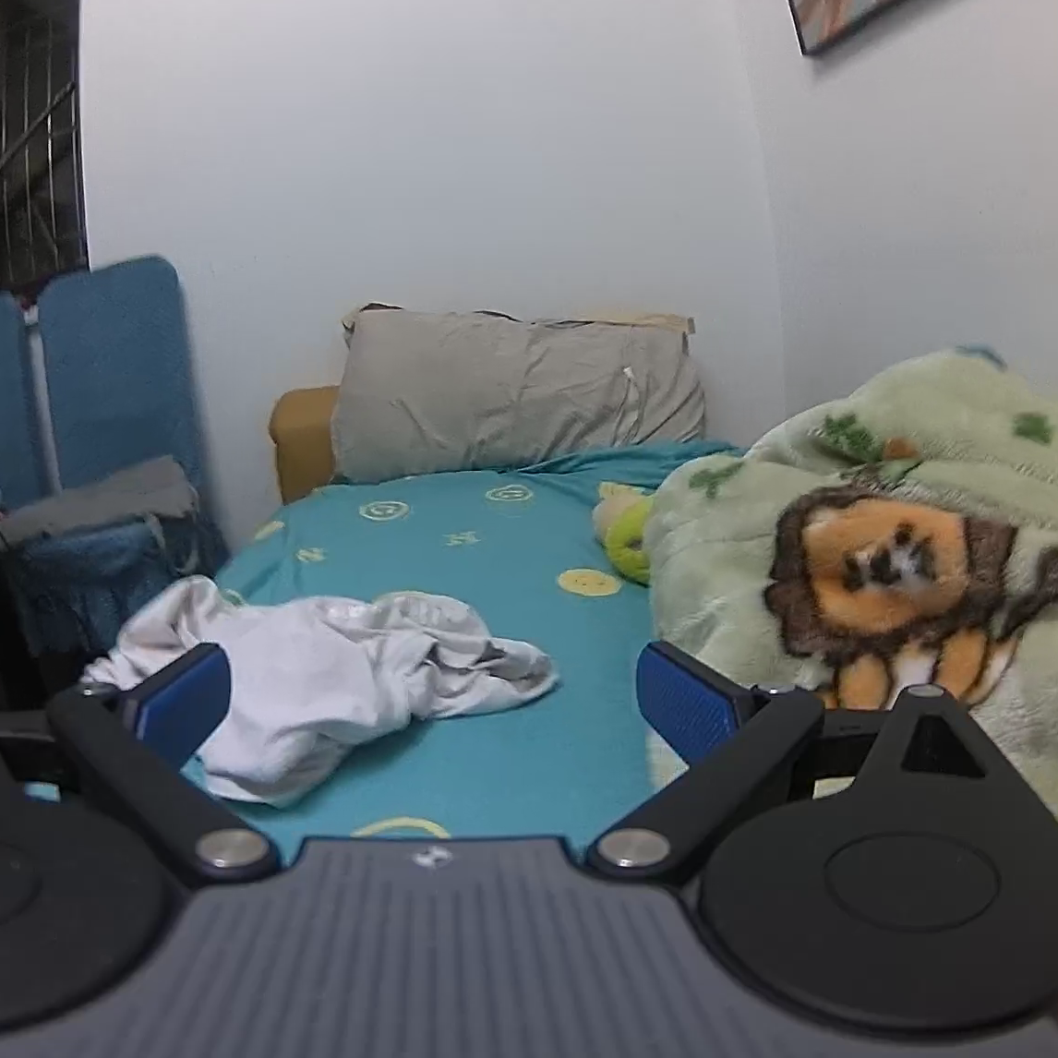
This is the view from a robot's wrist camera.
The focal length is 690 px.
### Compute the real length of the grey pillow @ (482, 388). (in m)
0.668 m

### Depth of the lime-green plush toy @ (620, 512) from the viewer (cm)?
80.3 cm

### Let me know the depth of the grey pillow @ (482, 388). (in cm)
119.6 cm

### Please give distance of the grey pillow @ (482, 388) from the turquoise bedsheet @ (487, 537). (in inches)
15.4 in

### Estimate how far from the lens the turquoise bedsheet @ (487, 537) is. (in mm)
887 mm

